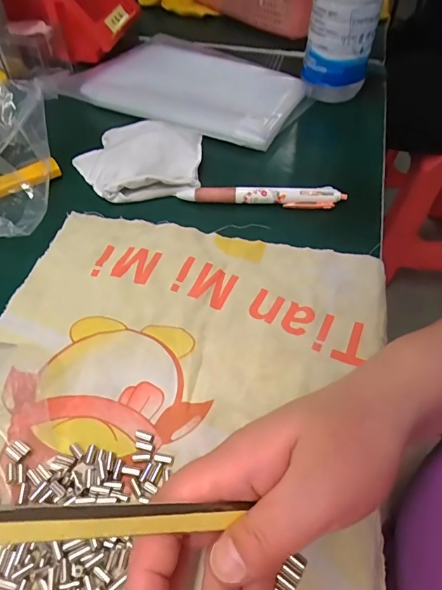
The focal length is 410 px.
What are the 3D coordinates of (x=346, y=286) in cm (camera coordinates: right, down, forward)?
(9.2, -0.6, 30.1)

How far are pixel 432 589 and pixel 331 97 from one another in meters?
0.446

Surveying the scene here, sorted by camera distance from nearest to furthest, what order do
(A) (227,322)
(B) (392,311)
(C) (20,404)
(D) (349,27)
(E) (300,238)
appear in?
(C) (20,404), (A) (227,322), (E) (300,238), (D) (349,27), (B) (392,311)

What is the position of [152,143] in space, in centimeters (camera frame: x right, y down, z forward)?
(-6.3, -13.9, 37.8)

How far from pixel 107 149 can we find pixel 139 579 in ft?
1.125

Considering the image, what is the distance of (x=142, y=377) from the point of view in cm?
25.8

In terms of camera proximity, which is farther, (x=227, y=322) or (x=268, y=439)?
(x=227, y=322)

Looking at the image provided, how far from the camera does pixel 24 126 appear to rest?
0.337 metres

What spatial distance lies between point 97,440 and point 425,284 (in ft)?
3.703

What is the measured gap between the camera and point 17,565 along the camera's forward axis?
193 mm

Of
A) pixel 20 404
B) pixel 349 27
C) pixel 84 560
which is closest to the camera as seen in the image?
pixel 84 560

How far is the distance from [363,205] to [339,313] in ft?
0.409

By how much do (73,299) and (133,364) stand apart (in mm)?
73

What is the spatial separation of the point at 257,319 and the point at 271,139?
20.9 cm

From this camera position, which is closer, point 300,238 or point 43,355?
point 43,355

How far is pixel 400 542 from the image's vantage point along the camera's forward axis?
23.0 cm

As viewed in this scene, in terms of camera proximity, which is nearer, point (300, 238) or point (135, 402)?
point (135, 402)

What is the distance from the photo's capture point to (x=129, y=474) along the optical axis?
8.70 inches

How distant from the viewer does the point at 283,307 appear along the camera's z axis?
289 millimetres

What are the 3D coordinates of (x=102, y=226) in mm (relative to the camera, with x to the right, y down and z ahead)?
(-98, -57, 341)

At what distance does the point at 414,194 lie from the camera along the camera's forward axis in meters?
0.970

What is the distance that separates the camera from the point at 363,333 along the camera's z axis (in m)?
0.275

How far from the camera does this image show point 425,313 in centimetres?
118.3
